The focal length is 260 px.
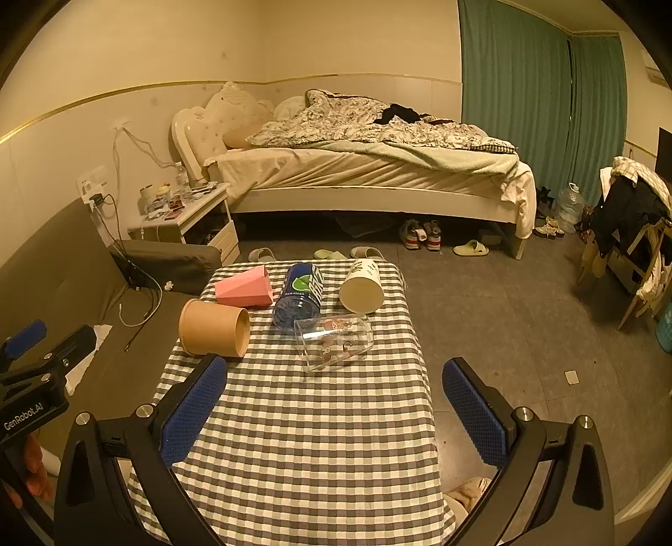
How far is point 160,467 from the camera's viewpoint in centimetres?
4.3

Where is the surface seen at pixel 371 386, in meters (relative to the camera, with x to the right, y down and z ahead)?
(0.047, 0.138, 0.323)

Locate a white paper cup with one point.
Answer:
(362, 287)

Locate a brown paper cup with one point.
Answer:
(214, 322)

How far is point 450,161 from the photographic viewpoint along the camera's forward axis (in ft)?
3.654

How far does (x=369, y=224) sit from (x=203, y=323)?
1425mm

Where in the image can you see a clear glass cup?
(334, 341)

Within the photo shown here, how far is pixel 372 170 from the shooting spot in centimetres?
124.0

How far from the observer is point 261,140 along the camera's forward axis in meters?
1.341

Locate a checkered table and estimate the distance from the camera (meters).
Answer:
(303, 420), 0.289 meters

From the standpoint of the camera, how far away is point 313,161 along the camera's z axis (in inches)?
49.53

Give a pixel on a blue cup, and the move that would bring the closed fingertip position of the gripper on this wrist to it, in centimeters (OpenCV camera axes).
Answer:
[299, 297], offset (-5.4, -1.4, 24.4)

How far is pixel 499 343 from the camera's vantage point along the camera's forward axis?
93.1 cm

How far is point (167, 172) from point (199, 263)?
0.923 meters

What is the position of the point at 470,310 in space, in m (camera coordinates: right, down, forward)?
(0.629, 0.133, 1.095)

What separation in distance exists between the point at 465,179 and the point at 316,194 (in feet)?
2.658

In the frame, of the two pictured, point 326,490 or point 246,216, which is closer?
point 326,490

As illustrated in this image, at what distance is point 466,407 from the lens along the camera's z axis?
84 mm

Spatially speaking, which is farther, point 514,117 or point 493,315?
point 514,117

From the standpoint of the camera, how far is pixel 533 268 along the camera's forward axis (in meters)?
1.314

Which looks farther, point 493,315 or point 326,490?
point 493,315

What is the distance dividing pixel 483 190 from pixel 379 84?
1.763 metres
